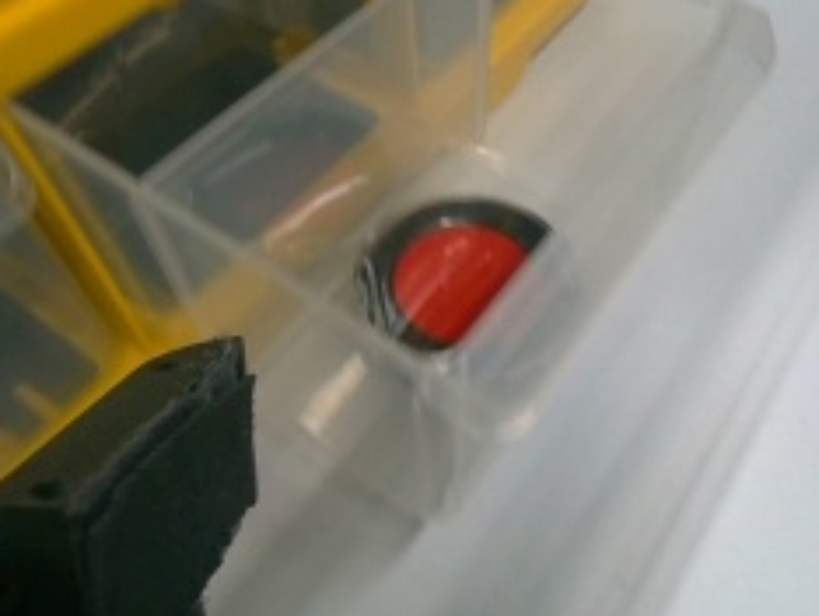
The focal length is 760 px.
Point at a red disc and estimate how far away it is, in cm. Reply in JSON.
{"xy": [460, 260], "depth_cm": 21.2}
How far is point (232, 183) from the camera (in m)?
0.162
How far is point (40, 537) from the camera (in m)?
0.062
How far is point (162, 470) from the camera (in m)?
0.073
